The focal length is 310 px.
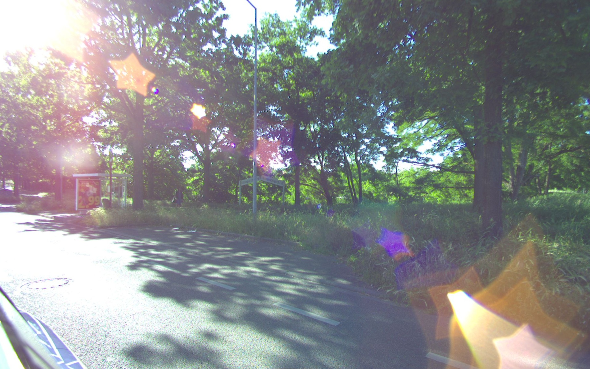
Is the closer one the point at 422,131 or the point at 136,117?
the point at 136,117

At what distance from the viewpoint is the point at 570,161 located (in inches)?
1365

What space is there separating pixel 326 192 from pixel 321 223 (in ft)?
56.7

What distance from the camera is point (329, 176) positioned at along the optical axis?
2054 centimetres

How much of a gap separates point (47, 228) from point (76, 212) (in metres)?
9.22

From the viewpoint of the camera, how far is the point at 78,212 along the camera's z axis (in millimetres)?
20271

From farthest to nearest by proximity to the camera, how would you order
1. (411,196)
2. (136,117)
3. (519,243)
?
(411,196) → (136,117) → (519,243)

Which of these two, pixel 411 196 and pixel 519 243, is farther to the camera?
pixel 411 196

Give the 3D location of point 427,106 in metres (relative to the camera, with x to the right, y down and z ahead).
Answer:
(3.70, -2.00, 8.27)

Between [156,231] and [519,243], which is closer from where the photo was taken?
[519,243]

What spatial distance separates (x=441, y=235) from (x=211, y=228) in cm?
798

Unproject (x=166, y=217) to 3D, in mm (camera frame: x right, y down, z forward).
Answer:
(-5376, 1449, 13322)

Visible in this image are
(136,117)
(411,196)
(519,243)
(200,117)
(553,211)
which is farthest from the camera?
(411,196)

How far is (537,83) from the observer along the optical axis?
14.4 ft

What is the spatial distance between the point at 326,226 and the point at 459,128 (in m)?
17.2

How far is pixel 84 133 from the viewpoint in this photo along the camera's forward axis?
23.7 metres

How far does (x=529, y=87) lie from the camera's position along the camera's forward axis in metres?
4.48

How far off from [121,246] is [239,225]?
3.53m

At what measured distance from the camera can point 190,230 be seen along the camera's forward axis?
37.9ft

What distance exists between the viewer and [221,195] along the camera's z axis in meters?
26.6

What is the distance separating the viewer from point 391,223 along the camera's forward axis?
6.63 m

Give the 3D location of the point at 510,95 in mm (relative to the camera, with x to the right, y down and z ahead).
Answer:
(3505, -1365, 4874)

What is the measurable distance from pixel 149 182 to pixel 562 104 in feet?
108
